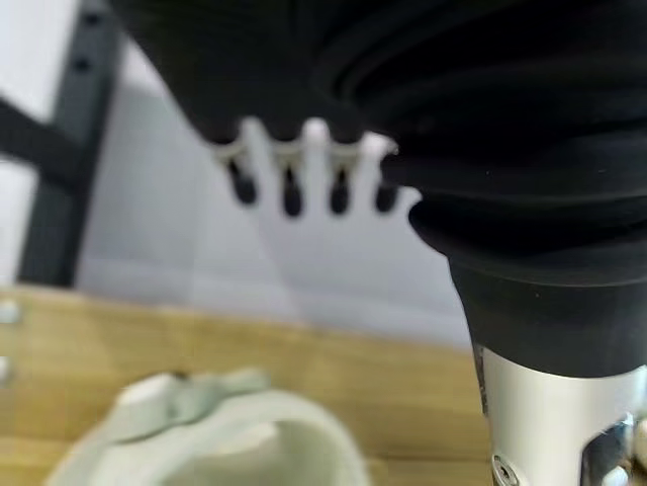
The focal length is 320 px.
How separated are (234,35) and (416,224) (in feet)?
0.191

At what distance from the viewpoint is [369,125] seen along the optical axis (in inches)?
2.89

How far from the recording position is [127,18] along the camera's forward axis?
0.067m

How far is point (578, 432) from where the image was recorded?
87mm

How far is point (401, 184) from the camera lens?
0.073 metres

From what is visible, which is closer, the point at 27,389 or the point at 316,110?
the point at 316,110

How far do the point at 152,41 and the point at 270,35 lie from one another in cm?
2.9

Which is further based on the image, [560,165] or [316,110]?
[316,110]

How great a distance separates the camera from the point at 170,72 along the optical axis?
8.1cm

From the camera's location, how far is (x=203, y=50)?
7.1 cm

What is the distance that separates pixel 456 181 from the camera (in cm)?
6.1

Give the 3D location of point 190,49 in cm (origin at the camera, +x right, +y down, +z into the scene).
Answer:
(-3.2, -4.8, 7.1)

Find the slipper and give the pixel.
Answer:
(227,436)

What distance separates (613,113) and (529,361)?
0.198 feet

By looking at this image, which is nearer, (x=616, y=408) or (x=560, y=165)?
(x=560, y=165)

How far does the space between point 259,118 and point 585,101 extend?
0.079 metres

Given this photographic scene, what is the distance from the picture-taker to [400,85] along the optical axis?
0.200 ft

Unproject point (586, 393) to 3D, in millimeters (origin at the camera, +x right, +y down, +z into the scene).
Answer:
(65, 33, 80)
